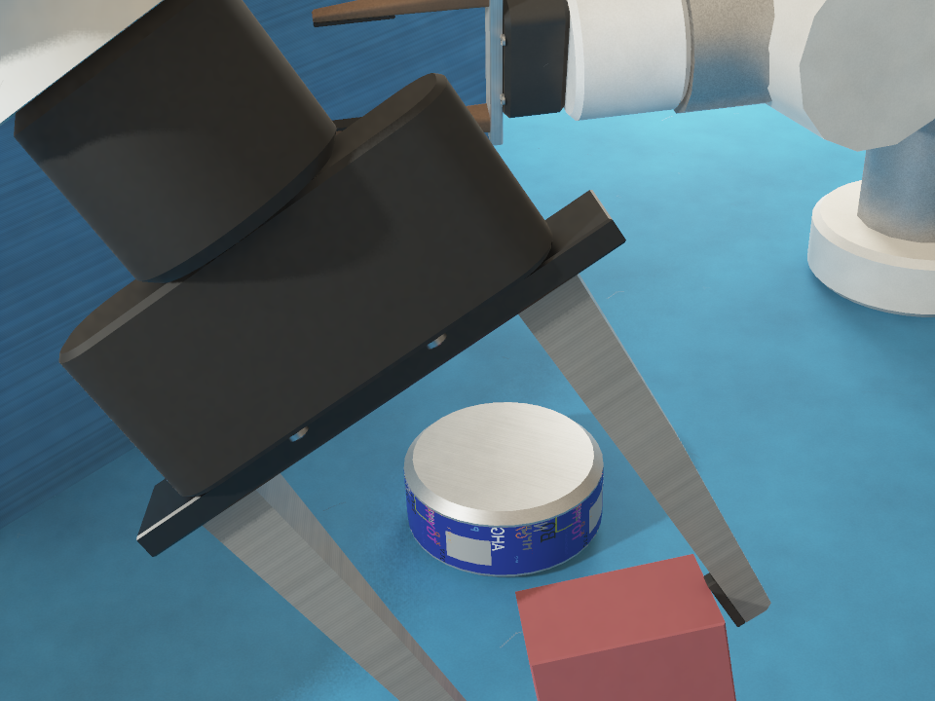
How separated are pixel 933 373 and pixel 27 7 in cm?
53.1

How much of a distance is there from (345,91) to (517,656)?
1.026 ft

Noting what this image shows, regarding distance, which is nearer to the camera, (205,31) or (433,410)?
(205,31)

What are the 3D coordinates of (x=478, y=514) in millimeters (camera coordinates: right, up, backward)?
(4, -66, -488)

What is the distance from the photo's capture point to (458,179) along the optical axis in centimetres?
22.7

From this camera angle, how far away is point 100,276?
21.51 inches

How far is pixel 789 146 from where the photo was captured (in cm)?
87.4

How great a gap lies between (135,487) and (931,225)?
43.6 cm

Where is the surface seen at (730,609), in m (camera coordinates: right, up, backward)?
(0.061, -0.060, -0.281)

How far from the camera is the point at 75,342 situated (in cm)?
24.0

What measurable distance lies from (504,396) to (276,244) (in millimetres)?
396

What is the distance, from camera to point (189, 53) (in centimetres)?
21.0

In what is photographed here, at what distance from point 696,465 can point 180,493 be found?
13.96 inches

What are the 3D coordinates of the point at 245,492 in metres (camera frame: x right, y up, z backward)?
(-0.045, -0.029, -0.251)

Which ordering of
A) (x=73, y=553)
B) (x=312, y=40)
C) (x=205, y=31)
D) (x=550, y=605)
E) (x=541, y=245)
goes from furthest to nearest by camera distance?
1. (x=312, y=40)
2. (x=73, y=553)
3. (x=550, y=605)
4. (x=541, y=245)
5. (x=205, y=31)

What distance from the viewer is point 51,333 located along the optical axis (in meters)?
0.534

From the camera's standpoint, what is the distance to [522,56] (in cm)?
52.5

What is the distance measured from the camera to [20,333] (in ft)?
1.713

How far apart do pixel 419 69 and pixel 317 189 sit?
0.467 m

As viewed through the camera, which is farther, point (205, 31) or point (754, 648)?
point (754, 648)

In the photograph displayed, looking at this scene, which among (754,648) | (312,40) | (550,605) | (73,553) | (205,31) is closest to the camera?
(205,31)

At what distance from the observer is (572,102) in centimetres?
53.6
